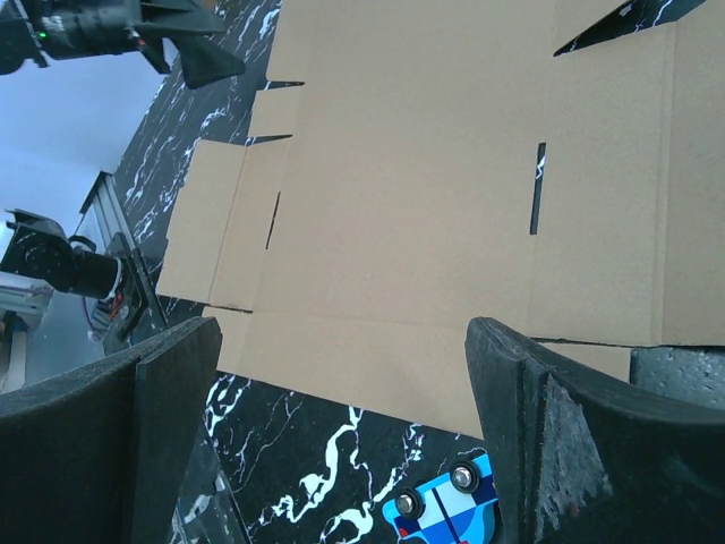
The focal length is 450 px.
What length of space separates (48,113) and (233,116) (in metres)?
0.416

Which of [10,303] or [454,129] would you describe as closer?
[454,129]

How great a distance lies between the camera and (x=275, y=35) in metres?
0.504

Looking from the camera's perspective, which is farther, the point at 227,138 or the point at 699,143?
the point at 227,138

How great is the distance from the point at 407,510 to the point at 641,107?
25.4 cm

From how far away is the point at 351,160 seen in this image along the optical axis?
0.384m

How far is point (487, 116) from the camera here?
0.305 metres

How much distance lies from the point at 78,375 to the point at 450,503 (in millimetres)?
200

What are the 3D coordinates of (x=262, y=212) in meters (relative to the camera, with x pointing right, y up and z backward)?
(-0.103, 0.065, -0.453)

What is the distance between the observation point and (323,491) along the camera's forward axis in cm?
31.0

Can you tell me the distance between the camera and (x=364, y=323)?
0.327m

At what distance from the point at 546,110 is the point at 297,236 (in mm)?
227

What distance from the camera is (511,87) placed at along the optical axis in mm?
299

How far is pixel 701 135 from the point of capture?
218mm

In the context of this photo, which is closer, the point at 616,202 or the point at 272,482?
the point at 616,202

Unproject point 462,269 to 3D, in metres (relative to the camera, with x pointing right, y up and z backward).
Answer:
(0.064, 0.005, -0.286)

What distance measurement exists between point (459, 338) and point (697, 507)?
0.731 feet

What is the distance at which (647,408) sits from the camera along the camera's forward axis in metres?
0.071

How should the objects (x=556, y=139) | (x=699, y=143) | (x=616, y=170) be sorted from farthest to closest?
(x=556, y=139) > (x=616, y=170) > (x=699, y=143)

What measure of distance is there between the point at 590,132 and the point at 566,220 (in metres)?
0.055

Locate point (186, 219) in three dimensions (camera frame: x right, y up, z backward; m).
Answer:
(-0.191, 0.061, -0.479)

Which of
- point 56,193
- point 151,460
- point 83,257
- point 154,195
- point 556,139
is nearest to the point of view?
point 151,460

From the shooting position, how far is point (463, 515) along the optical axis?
0.739ft
